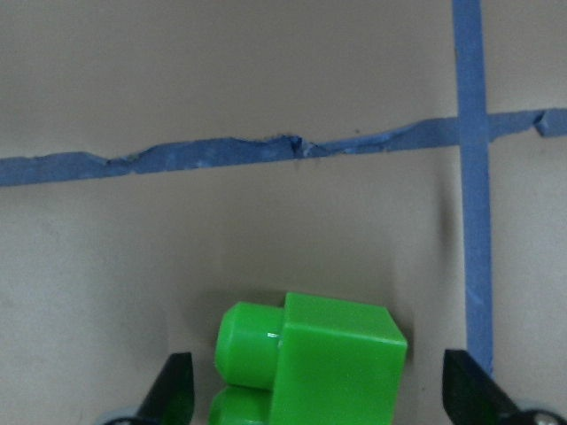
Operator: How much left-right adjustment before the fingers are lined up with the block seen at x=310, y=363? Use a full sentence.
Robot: The arm's lateral step to align the jaws with the block seen at x=310, y=363 is 4 mm to the left.
